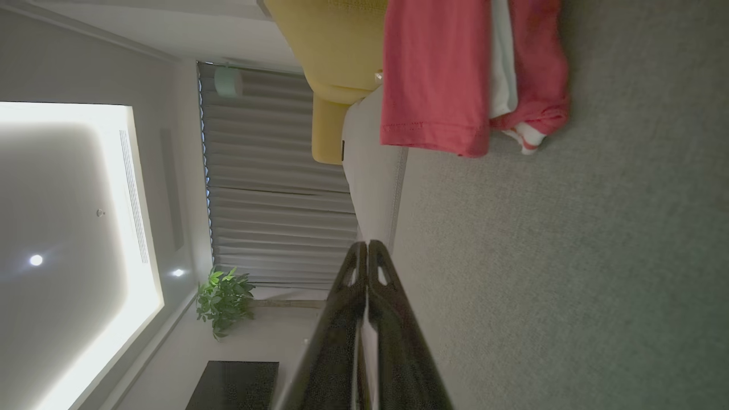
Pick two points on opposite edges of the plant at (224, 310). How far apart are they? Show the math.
Real span: about 75.0 cm
Endpoints: (223, 337), (226, 275)
Apparent span = sqrt((226 - 223)^2 + (337 - 275)^2) = 62 px
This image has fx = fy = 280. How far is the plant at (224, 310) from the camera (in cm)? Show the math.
Distance = focal length * real span / apparent span = 280 * 75.0 / 62 = 338.7 cm
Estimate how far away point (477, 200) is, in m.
0.204
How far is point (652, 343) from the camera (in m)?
0.099
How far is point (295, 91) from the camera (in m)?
3.516
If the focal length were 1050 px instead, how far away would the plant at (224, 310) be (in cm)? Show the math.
Distance = focal length * real span / apparent span = 1050 * 75.0 / 62 = 1270.2 cm
